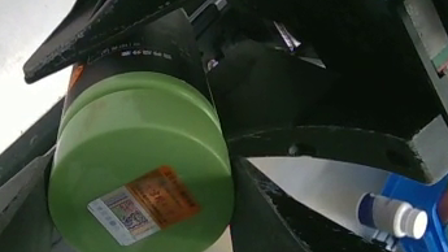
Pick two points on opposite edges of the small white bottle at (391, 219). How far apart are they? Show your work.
True size ≈ 4.7 cm
Edge pixels: (388, 232), (396, 200)
Apparent size = √((396 - 388)² + (232 - 200)²) = 33 px
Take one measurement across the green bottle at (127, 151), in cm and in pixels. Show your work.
True size ≈ 4.6 cm
Edge pixels: (51, 174), (218, 125)
Apparent size = √((218 - 51)² + (174 - 125)²) = 174 px
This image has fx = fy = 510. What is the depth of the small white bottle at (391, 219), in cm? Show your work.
Distance = focal length · true size / apparent size = 510 · 4.7 / 33 = 72.6 cm
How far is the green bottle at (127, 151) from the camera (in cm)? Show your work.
Distance = focal length · true size / apparent size = 510 · 4.6 / 174 = 13.5 cm
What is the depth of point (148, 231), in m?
0.139
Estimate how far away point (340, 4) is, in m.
0.140
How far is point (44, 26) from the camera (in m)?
0.429
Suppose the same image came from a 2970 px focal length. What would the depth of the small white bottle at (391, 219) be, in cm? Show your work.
Distance = focal length · true size / apparent size = 2970 · 4.7 / 33 = 423.0 cm
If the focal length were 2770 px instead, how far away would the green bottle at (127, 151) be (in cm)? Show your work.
Distance = focal length · true size / apparent size = 2770 · 4.6 / 174 = 73.2 cm
